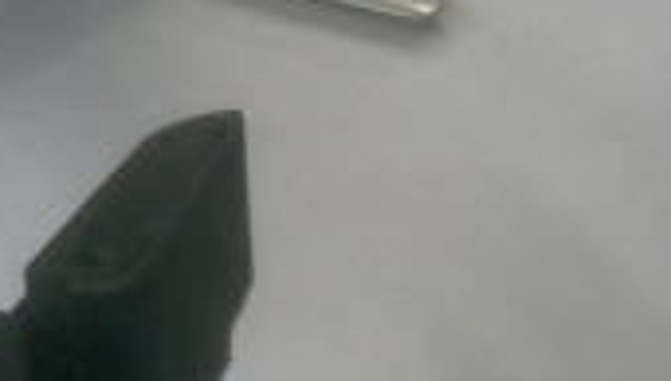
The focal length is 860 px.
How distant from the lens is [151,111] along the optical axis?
238 mm

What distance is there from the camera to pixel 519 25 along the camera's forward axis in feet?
0.729

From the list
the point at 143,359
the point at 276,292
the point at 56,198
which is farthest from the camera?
the point at 56,198

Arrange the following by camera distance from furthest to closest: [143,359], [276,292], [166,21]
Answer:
[166,21] → [276,292] → [143,359]

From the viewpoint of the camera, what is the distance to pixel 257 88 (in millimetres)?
233

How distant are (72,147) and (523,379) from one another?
0.135m

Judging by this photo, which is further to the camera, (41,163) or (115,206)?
(41,163)

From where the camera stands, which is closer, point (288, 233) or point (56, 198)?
point (288, 233)

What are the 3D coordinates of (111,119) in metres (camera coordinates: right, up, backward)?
(-0.060, 0.020, -0.240)

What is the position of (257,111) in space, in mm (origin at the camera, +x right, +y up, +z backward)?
(-20, 21, -229)

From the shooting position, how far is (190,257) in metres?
0.082

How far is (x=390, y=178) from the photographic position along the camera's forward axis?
0.209m

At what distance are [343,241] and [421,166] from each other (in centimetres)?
2.6

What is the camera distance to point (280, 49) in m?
0.238

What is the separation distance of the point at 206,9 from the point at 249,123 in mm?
46

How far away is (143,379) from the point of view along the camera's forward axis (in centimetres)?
7.2

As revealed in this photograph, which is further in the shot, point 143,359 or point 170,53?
point 170,53

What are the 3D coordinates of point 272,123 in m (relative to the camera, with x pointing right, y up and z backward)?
(-0.016, 0.018, -0.226)

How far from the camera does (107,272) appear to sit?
7.1 centimetres

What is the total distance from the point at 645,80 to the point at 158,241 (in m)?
0.161

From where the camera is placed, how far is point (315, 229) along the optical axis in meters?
0.207

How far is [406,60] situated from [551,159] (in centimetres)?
4.9
